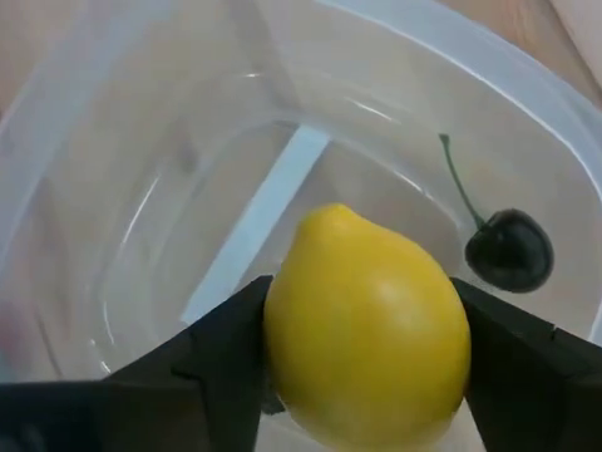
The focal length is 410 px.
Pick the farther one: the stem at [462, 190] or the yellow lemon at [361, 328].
The stem.
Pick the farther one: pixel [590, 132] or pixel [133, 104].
Pixel [133, 104].
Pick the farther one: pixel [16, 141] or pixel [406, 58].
Pixel [16, 141].
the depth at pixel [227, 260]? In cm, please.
Around 15.2 centimetres.
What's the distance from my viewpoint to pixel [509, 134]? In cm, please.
Around 13.8 centimetres.
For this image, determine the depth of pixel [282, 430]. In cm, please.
Around 14.9 centimetres.
